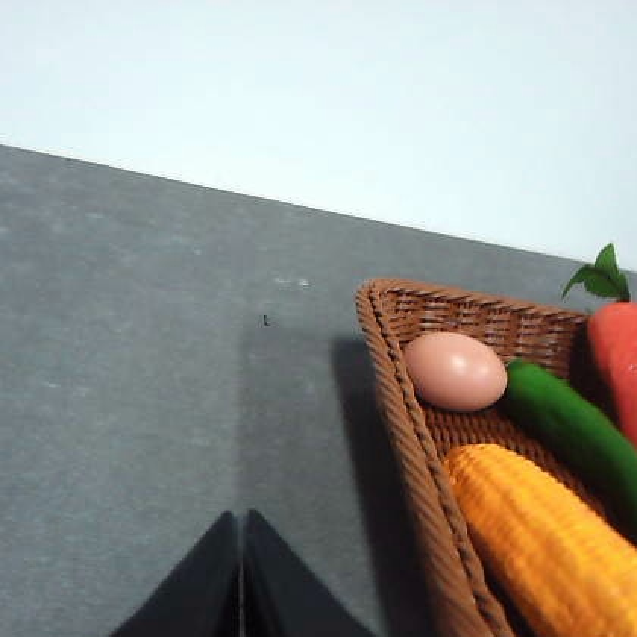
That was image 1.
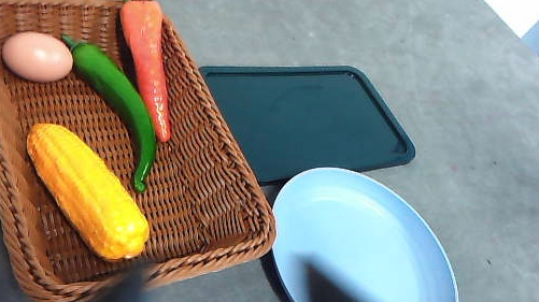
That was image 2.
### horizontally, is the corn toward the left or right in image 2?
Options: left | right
left

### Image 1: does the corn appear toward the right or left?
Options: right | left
right

